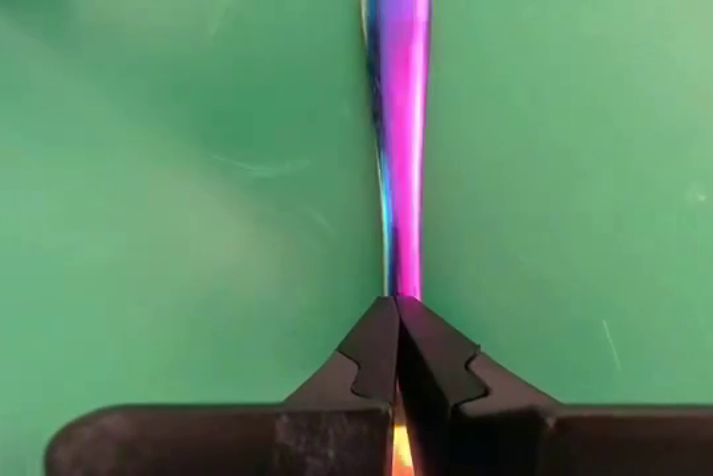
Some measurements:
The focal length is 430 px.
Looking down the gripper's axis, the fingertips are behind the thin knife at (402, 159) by 0.016 m.
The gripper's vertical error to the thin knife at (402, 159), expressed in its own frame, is 0.037 m up.
